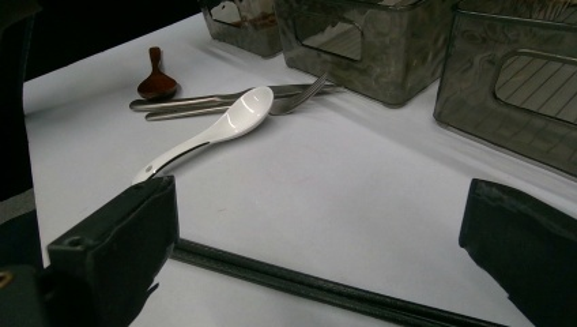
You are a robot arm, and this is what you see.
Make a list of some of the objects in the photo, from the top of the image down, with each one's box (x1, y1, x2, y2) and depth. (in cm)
- transparent gray plastic bin: [434, 0, 577, 177]; 16.6 cm
- transparent gray plastic bin: [275, 0, 457, 108]; 20.9 cm
- transparent gray plastic bin: [199, 0, 282, 57]; 33.7 cm
- brown wooden spoon: [137, 46, 177, 99]; 31.5 cm
- metal fork: [146, 74, 328, 121]; 26.3 cm
- metal knife: [129, 84, 342, 114]; 29.4 cm
- white spoon: [132, 87, 274, 184]; 24.7 cm
- metal knife: [146, 105, 230, 121]; 28.8 cm
- black chopstick: [171, 238, 501, 327]; 15.5 cm

